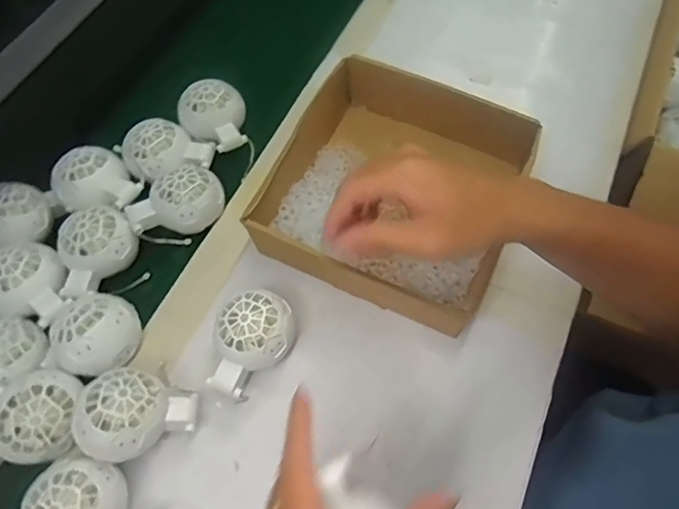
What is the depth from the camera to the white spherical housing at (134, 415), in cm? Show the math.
Edges: (71, 417), (198, 417)
Actual size across the view ≈ 9.4 cm
Size in the image = 198 − 71 = 127 px
Focal length ≈ 520 px
Distance = focal length × actual size ÷ size in the image = 520 × 9.4 ÷ 127 = 38.5 cm
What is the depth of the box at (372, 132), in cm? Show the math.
Edges: (267, 173), (496, 266)
Actual size across the view ≈ 22.9 cm
Size in the image = √((496 − 267)² + (266 − 173)²) = 247 px
Distance = focal length × actual size ÷ size in the image = 520 × 22.9 ÷ 247 = 48.2 cm
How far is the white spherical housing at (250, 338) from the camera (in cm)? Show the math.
Edges: (244, 291), (243, 400)
Actual size across the view ≈ 8.7 cm
Size in the image = √((244 − 243)² + (400 − 291)²) = 109 px
Distance = focal length × actual size ÷ size in the image = 520 × 8.7 ÷ 109 = 41.5 cm
